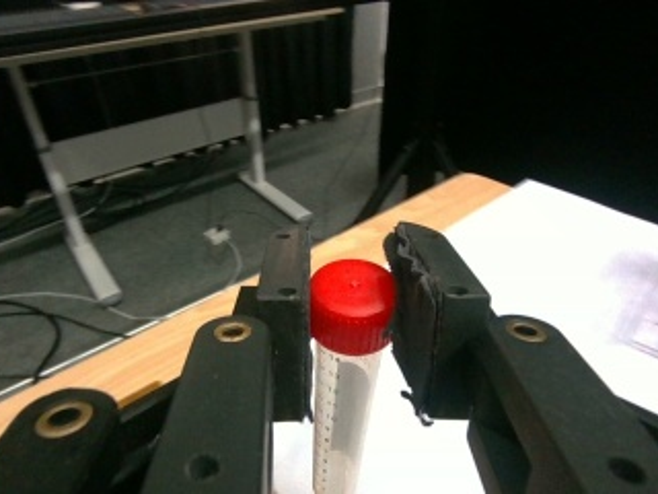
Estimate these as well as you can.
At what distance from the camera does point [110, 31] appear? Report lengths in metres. approximately 0.981 m
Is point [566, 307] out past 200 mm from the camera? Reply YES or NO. YES
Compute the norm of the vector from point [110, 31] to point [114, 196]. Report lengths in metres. approximately 1.037 m
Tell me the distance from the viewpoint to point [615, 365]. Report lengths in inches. approximately 14.9 in
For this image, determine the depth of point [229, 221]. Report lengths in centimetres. approximately 173.2 cm
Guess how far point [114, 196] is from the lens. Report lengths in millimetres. approximately 1885 mm
